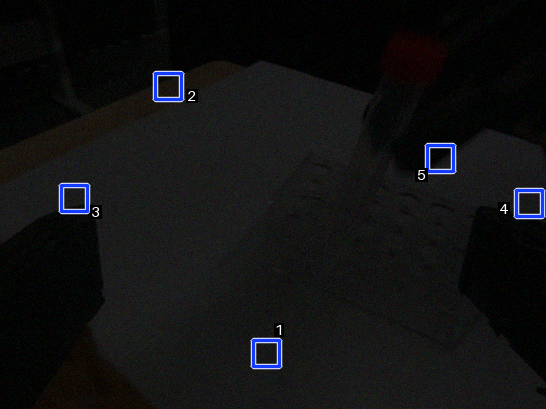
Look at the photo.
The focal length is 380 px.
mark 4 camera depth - 0.42 m
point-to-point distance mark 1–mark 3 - 0.24 m
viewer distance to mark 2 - 0.62 m
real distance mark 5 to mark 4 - 0.33 m
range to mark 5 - 0.16 m
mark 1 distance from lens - 0.26 m
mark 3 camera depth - 0.36 m
